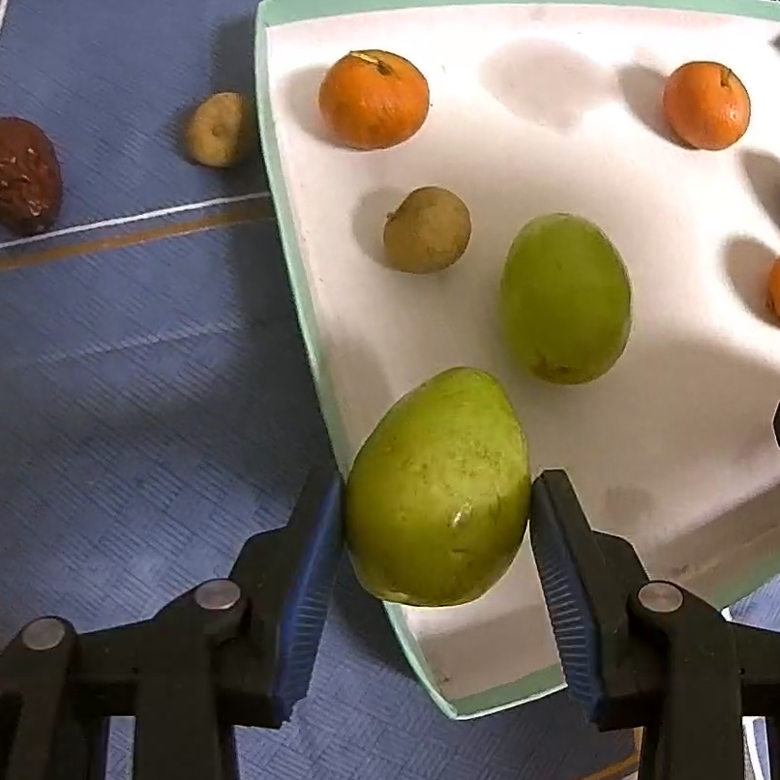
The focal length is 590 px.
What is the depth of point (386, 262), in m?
0.186
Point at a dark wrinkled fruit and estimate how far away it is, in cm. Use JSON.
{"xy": [12, 175], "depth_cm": 15.1}
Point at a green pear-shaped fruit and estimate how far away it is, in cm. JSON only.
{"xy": [438, 487], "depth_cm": 10.9}
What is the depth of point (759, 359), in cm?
20.1
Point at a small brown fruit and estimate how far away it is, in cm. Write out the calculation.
Location: (426, 227)
Opposite edges: (382, 230), (471, 230)
Span in pixels = 471 - 382 = 89 px
Physical span ~ 2.6 cm
Distance = focal length * physical span / span in pixels = 590 * 2.6 / 89 = 17.2 cm
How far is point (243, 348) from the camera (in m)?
0.172
